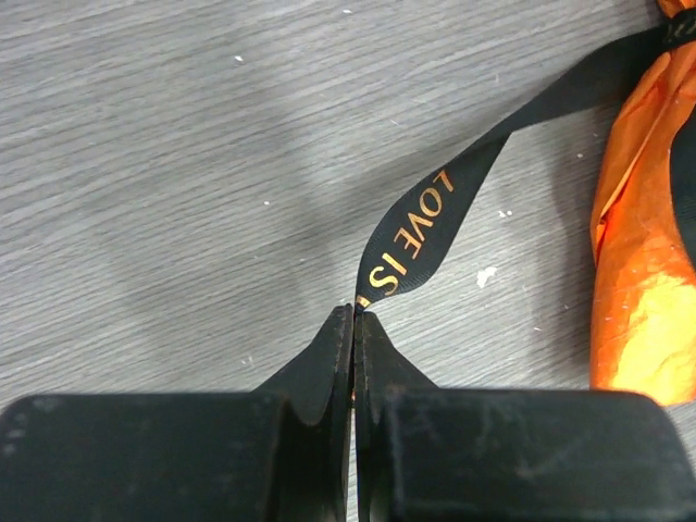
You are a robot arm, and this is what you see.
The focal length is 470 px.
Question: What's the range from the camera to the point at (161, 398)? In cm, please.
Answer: 3.5

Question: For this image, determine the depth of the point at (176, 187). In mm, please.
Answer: 174

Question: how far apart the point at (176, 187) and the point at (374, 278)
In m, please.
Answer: 0.080

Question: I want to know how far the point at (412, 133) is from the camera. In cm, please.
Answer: 18.8

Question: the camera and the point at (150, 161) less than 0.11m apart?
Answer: No.

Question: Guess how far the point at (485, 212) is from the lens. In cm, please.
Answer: 19.9

